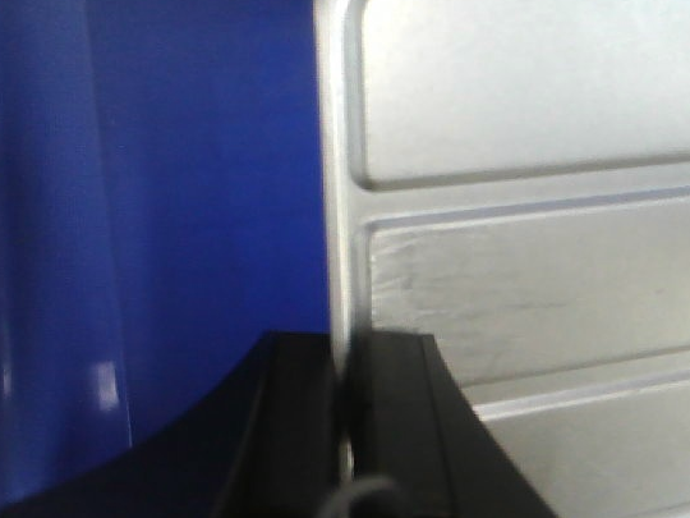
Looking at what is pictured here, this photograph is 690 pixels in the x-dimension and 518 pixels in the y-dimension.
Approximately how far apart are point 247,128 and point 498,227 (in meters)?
0.201

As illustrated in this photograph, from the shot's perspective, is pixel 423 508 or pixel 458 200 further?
pixel 458 200

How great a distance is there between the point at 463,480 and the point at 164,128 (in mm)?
259

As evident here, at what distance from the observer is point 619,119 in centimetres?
13.2

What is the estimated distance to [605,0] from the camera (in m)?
0.127

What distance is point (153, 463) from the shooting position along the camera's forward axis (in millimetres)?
72

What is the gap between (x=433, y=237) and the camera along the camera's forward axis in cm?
12.6

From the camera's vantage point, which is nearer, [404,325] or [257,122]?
[404,325]

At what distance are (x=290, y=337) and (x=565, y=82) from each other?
0.074m

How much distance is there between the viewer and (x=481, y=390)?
0.454 ft

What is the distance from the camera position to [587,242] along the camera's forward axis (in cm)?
13.9

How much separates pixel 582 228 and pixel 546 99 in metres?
0.029

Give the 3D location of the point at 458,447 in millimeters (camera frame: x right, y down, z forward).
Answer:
(14, 24, 83)

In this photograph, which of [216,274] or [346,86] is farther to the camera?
[216,274]

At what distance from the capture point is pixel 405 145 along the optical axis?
120 mm

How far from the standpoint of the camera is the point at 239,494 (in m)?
0.071

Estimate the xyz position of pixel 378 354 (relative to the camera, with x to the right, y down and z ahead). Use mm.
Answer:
(6, 16, 105)

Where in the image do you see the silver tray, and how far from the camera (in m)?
[556,242], 0.137 m
